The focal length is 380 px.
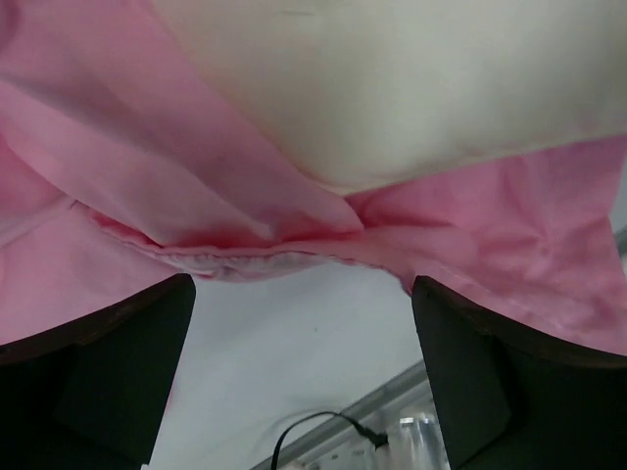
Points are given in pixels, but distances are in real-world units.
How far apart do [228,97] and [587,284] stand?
0.748 ft

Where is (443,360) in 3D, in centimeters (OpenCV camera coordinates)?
(3.8, 3.6, 11.3)

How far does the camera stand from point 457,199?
20.9 centimetres

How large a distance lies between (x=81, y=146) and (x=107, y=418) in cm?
13.5

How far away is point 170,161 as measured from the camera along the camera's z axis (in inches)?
7.19

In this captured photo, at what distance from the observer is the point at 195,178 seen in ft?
0.613

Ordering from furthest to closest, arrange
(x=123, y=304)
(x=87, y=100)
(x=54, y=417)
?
(x=87, y=100) > (x=123, y=304) > (x=54, y=417)

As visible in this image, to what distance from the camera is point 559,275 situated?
22.5 centimetres

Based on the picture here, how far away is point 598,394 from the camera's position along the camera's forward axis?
0.051 meters

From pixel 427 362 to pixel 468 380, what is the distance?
0.114 ft

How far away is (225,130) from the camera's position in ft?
0.594

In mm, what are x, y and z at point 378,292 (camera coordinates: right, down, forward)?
(42, 35, 260)

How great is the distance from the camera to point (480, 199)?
0.687ft

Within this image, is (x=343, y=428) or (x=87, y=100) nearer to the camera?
(x=87, y=100)

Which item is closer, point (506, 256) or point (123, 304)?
point (123, 304)

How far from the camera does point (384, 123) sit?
7.28 inches

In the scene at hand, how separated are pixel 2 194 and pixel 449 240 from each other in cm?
23.0

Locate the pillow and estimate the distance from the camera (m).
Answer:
(411, 88), 0.178 m
